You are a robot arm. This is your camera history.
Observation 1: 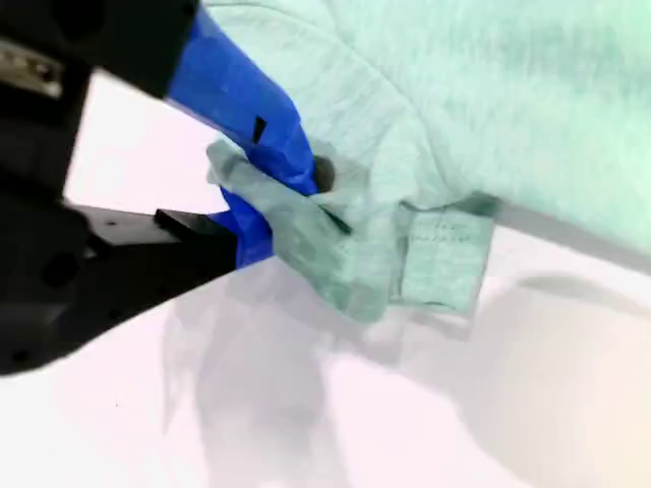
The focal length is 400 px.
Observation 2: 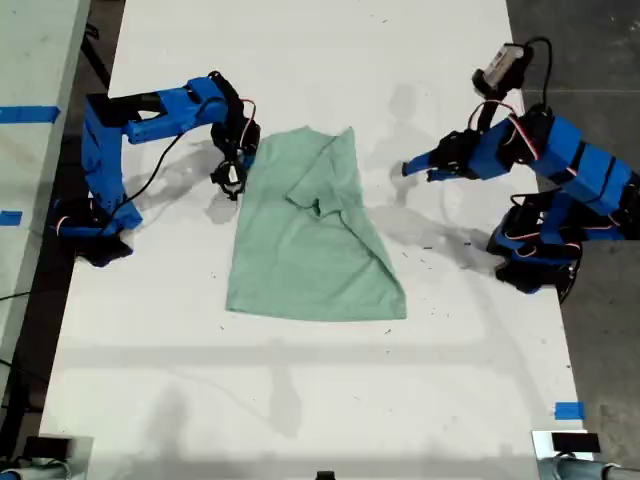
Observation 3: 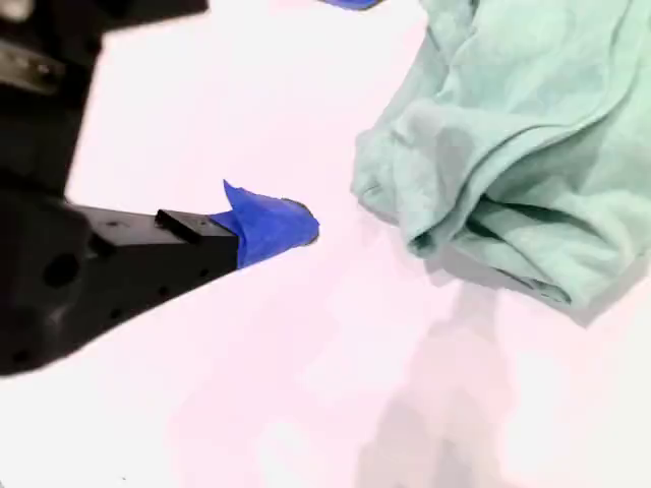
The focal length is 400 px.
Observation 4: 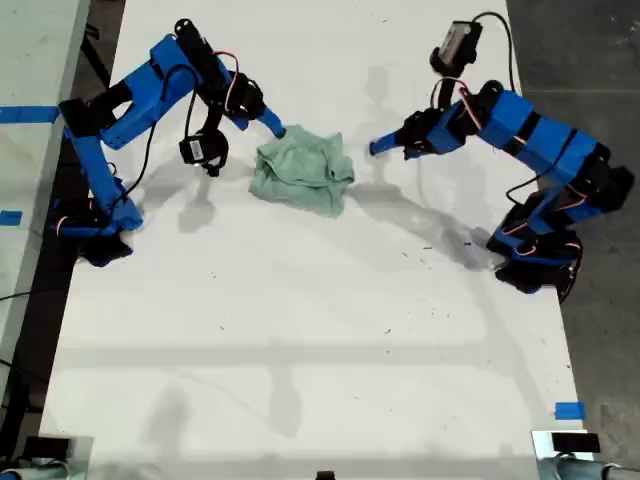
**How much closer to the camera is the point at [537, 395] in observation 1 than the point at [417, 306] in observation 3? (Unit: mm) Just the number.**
90

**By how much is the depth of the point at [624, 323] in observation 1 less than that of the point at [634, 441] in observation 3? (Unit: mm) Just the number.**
49

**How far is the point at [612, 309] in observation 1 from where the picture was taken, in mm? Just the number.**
73

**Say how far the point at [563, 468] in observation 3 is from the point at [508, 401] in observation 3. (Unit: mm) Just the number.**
25

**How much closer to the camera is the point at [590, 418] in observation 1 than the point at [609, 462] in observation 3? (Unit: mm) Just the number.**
49

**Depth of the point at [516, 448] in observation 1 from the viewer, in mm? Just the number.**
82

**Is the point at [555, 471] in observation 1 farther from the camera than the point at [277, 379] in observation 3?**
No

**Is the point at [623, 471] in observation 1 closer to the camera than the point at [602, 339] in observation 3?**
Yes

